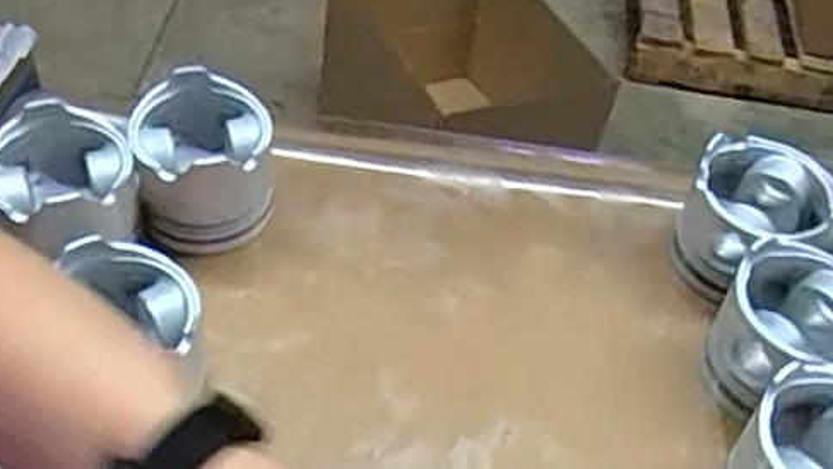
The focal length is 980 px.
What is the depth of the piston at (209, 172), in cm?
66.1
